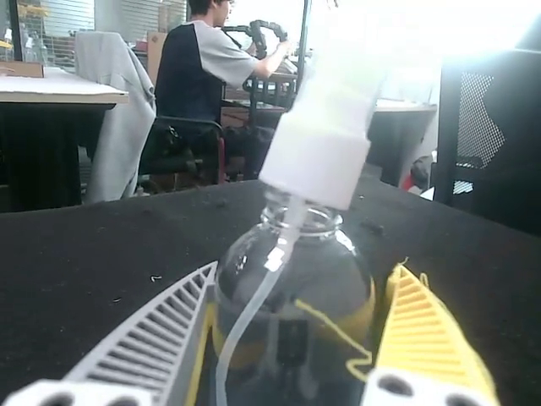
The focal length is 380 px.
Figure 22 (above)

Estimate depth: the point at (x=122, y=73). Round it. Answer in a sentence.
From the lens, the point at (x=122, y=73) is about 1.4 meters away.
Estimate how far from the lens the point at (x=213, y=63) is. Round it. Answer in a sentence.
Measured from the camera, the point at (x=213, y=63) is 1.8 meters away.
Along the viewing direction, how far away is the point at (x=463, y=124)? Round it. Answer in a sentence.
From where the picture was taken, the point at (x=463, y=124) is about 0.6 meters away.
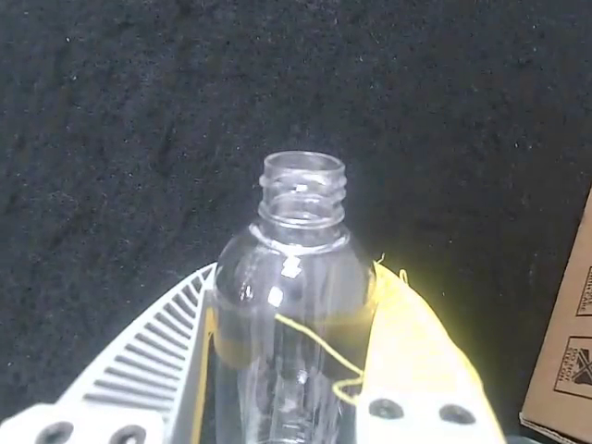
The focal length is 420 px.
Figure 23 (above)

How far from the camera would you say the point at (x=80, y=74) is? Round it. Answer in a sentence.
In camera coordinates, the point at (x=80, y=74) has a depth of 0.2 meters.
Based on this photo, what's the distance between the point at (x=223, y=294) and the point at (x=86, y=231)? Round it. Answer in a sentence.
From the point at (x=223, y=294) to the point at (x=86, y=231) it is 0.1 meters.
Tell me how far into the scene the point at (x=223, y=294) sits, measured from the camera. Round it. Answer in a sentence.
The distance from the camera to the point at (x=223, y=294) is 0.1 meters.
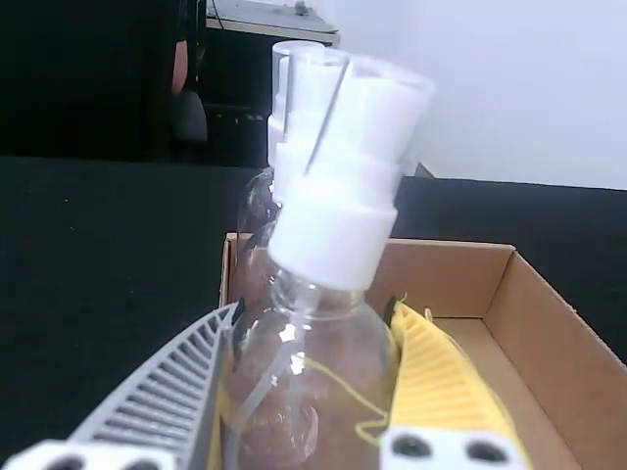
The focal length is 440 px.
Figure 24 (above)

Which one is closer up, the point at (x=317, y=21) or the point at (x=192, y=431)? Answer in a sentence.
Out of the point at (x=317, y=21) and the point at (x=192, y=431), closest to the camera is the point at (x=192, y=431).
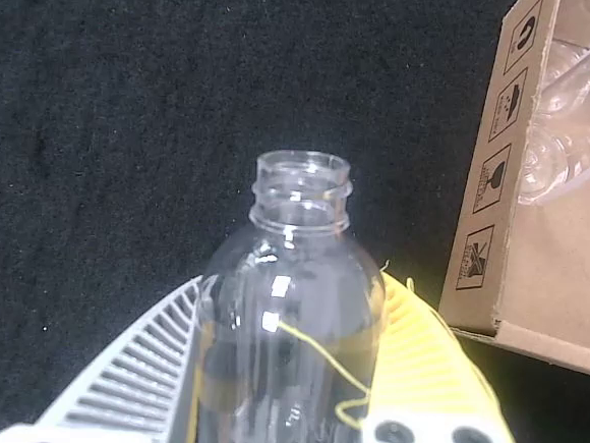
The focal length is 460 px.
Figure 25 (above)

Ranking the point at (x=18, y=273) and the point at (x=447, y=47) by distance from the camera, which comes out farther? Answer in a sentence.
As for the point at (x=18, y=273) and the point at (x=447, y=47), the farther away is the point at (x=447, y=47).
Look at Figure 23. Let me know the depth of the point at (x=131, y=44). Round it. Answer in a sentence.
Along the camera's viewing axis, the point at (x=131, y=44) is 0.2 meters out.
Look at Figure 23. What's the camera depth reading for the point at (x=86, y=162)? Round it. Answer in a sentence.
The point at (x=86, y=162) lies at roughly 0.2 meters from the camera.
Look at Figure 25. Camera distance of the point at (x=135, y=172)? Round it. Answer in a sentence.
The point at (x=135, y=172) is at a depth of 0.2 meters.
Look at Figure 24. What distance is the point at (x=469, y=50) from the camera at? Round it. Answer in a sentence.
The point at (x=469, y=50) lies at roughly 1.1 meters from the camera.
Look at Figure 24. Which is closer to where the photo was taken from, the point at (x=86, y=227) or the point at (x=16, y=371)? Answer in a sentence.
Of the point at (x=86, y=227) and the point at (x=16, y=371), the lower depth value goes to the point at (x=16, y=371).
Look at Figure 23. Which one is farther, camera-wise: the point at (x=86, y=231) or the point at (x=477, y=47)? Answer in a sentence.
Of the two, the point at (x=86, y=231) and the point at (x=477, y=47), the farther is the point at (x=477, y=47).
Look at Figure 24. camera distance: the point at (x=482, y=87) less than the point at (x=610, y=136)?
No
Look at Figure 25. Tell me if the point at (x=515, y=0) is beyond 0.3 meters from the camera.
No
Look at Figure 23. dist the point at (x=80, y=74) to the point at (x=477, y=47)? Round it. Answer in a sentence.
Taking depth into account, the point at (x=80, y=74) and the point at (x=477, y=47) are 0.2 meters apart.
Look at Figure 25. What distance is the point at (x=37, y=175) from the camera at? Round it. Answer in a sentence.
The depth of the point at (x=37, y=175) is 0.2 meters.
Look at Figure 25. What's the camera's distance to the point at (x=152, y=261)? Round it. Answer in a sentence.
The point at (x=152, y=261) lies at roughly 0.2 meters from the camera.
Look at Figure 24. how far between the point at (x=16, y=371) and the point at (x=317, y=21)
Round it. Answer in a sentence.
The vector from the point at (x=16, y=371) to the point at (x=317, y=21) has a length of 1.8 meters.
